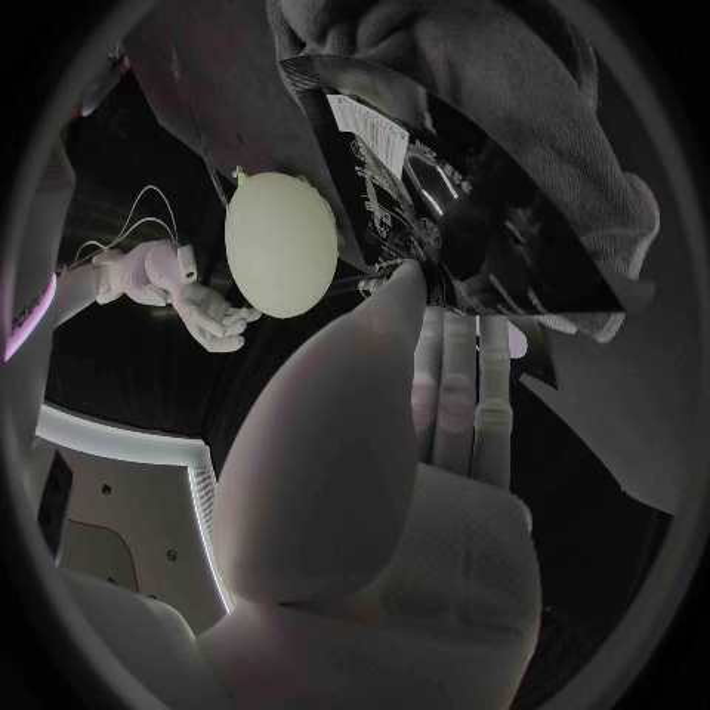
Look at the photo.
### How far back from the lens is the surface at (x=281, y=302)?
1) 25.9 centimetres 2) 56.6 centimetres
1

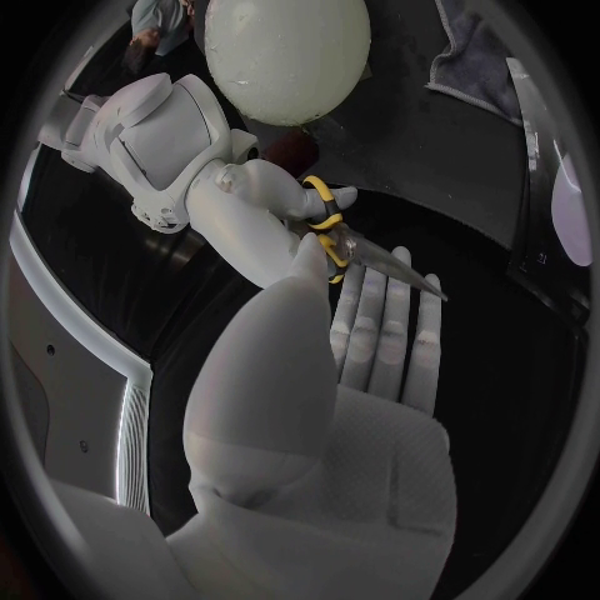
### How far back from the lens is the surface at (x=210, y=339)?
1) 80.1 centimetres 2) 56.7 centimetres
1

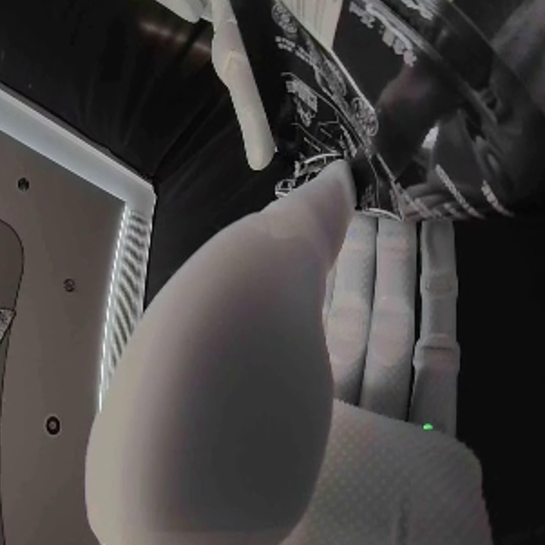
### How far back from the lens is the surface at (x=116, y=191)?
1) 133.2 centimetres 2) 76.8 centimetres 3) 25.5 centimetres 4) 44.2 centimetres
1

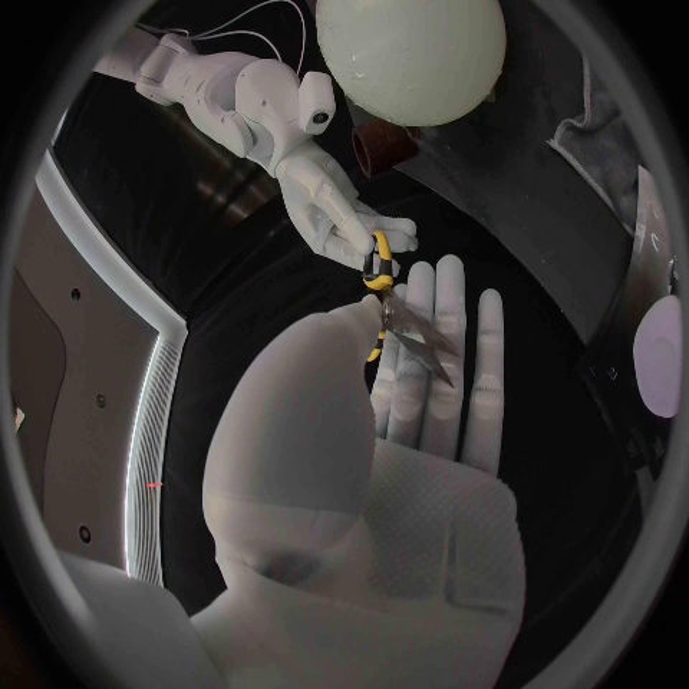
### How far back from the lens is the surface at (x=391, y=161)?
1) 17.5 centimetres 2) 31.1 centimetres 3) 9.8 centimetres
2

